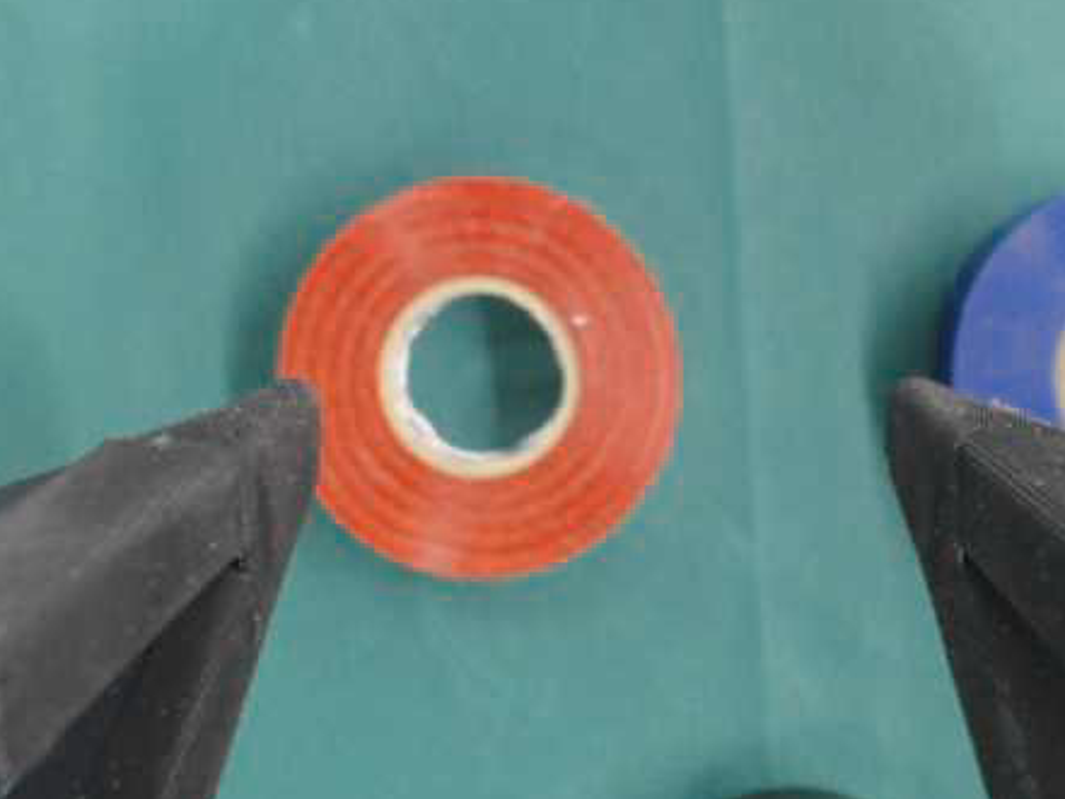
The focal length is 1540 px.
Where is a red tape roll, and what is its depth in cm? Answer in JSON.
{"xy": [452, 512], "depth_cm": 28.8}
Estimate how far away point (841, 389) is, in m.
0.307
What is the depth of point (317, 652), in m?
0.306
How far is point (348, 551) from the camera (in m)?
0.306
